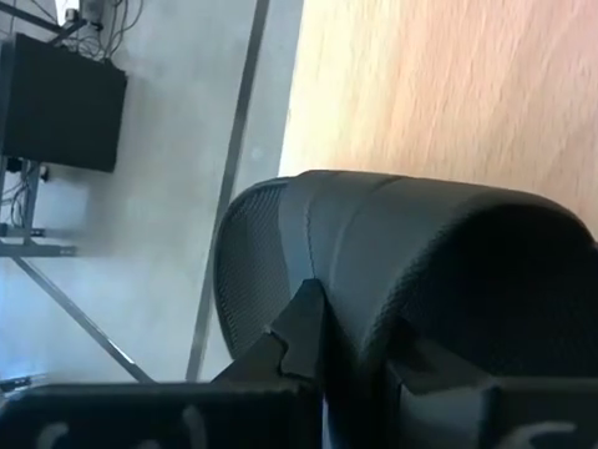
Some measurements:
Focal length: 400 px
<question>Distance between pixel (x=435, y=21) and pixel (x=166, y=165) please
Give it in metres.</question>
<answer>2.001 m</answer>
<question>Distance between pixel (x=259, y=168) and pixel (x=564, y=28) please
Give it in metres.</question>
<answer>1.498 m</answer>
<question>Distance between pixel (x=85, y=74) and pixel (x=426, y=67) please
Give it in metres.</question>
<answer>2.421 m</answer>
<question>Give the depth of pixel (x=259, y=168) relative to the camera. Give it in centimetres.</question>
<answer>160.3 cm</answer>
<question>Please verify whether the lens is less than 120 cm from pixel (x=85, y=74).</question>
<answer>no</answer>
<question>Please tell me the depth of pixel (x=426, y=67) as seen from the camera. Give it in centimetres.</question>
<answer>16.5 cm</answer>
